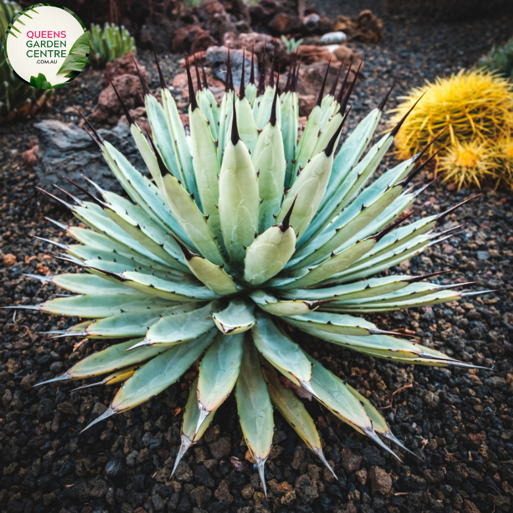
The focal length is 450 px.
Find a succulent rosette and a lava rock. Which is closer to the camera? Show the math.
Succulent rosette: at (246, 259), depth: about 46.5 cm
Lava rock: at (79, 155), depth: about 78.4 cm
Comparison: 46.5 < 78.4
Closer to the camera: succulent rosette
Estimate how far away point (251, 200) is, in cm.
46.5
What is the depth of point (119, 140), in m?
0.802
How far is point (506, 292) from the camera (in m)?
0.686
